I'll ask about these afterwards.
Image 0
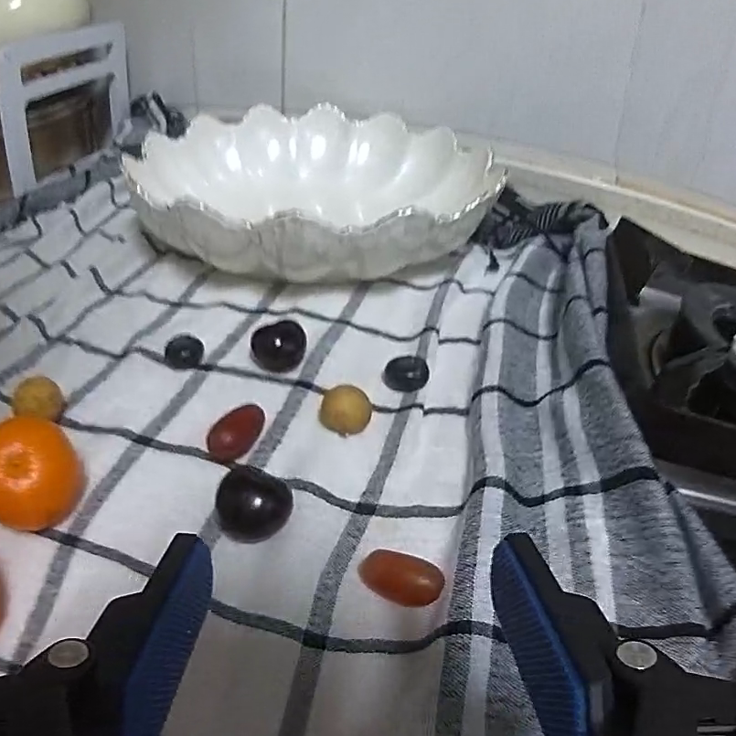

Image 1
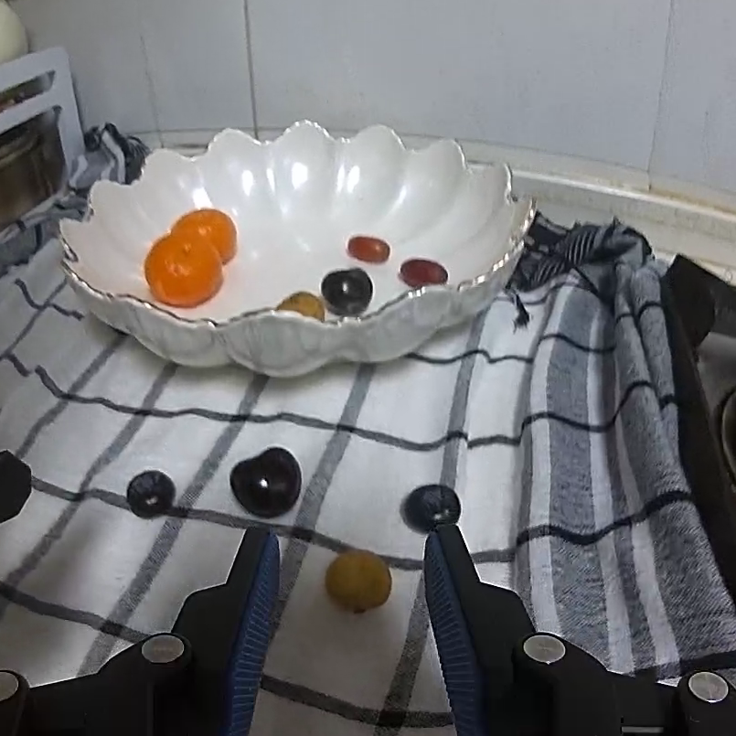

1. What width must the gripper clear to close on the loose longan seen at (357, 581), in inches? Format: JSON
{"value_in": 1.0}
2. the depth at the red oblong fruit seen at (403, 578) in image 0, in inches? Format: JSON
{"value_in": 7.6}
